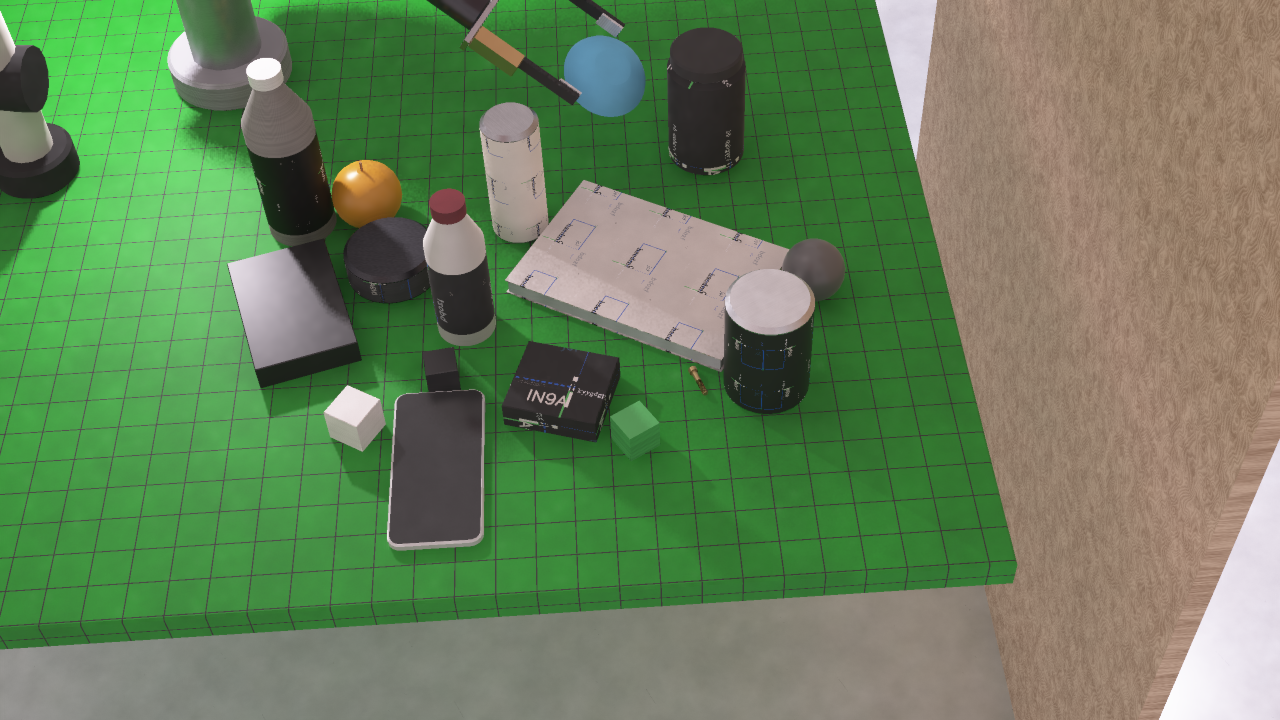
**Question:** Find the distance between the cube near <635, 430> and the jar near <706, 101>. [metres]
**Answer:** 0.35

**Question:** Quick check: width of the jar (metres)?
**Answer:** 0.07

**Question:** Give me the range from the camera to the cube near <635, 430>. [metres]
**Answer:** 1.35

